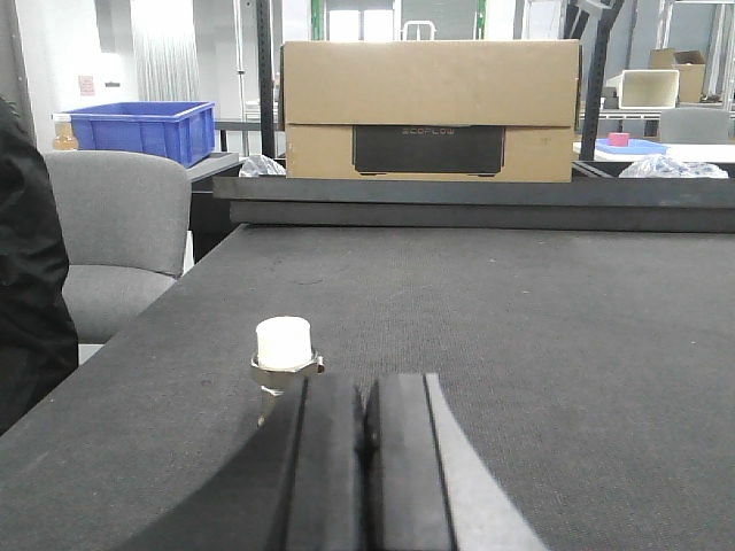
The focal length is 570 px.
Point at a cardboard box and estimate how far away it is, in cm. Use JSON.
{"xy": [442, 109], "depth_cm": 91.0}
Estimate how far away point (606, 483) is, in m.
0.33
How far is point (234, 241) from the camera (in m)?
0.82
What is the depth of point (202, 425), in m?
0.39
